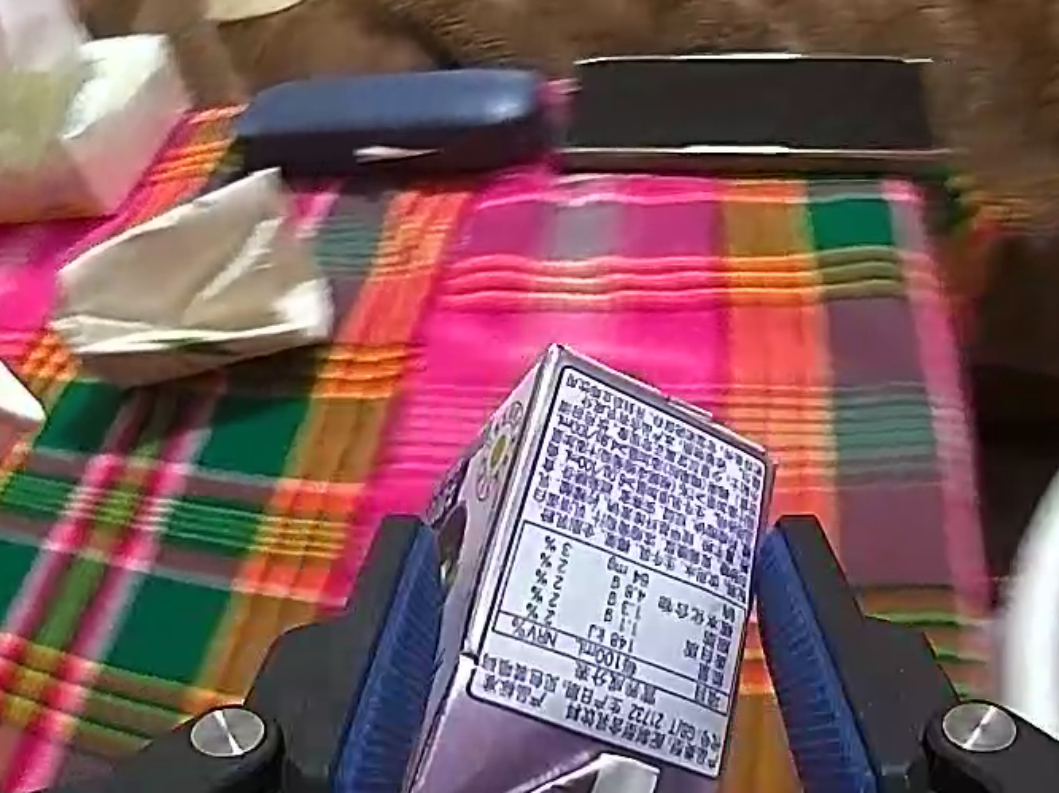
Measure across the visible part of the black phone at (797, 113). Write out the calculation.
Real span ~ 14.5 cm
Opposite edges: (571, 113), (927, 113)
Span in the image = 927 - 571 = 356 px
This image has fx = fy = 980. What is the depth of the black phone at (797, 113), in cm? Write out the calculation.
Depth = focal length * real span / span in the image = 980 * 14.5 / 356 = 39.9 cm
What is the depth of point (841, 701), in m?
0.081
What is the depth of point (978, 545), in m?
0.232
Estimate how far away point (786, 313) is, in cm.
30.5
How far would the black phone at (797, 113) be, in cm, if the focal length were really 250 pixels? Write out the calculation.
Depth = focal length * real span / span in the image = 250 * 14.5 / 356 = 10.2 cm
